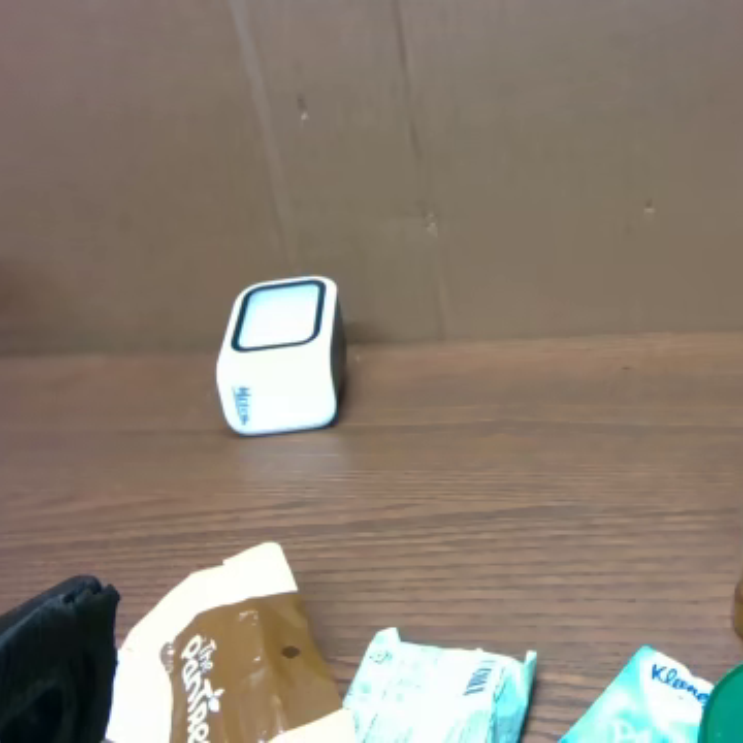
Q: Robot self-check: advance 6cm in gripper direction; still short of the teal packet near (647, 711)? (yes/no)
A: Yes
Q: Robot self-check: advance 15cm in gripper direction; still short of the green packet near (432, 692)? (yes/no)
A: No
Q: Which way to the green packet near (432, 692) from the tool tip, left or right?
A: Left
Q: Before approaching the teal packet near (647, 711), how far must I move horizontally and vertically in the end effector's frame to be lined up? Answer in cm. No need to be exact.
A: Right: 7cm; down: 15cm
